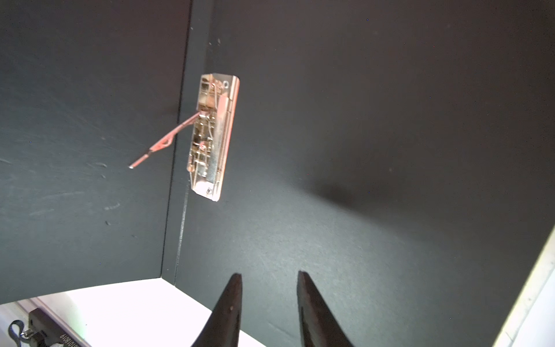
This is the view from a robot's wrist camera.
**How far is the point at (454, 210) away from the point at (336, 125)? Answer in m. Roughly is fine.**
0.09

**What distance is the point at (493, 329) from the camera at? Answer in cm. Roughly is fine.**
12

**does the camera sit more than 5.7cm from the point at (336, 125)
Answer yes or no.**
Yes.

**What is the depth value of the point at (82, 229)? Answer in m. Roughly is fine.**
0.16

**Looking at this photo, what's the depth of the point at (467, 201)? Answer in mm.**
116

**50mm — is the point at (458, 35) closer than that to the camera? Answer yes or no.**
No.

